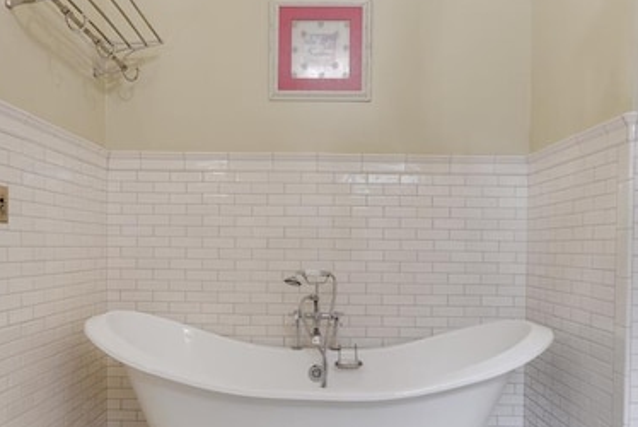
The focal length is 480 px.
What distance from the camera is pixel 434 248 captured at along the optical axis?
2.36 meters

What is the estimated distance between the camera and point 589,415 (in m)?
1.72

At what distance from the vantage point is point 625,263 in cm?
158

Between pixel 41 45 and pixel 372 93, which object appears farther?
pixel 372 93

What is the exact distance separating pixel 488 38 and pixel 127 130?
183cm

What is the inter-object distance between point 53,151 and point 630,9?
208 centimetres

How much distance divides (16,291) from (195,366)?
0.85 metres

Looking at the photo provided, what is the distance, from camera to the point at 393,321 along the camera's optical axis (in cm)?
232

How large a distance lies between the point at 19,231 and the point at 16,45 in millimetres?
623

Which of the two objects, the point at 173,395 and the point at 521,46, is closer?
the point at 173,395

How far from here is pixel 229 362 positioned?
2179 millimetres

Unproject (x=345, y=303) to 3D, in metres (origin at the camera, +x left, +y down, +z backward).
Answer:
(-0.13, 0.45, -2.33)

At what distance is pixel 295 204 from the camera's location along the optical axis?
2.37 meters

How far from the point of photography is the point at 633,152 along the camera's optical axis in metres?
1.60

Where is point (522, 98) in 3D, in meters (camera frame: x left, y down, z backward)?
(-0.99, -0.55, -2.43)

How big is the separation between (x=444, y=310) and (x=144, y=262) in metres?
1.49

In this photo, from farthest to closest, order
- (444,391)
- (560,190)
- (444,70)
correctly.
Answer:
(444,70) > (560,190) > (444,391)

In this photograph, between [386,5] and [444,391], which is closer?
[444,391]

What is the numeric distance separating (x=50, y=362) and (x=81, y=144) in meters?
0.92

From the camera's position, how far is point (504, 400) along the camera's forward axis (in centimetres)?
229

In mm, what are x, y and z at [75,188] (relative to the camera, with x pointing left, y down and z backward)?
(1030, -97, -2038)

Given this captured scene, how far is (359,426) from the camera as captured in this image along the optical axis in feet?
5.20

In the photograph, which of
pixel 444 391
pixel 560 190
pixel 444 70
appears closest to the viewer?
pixel 444 391
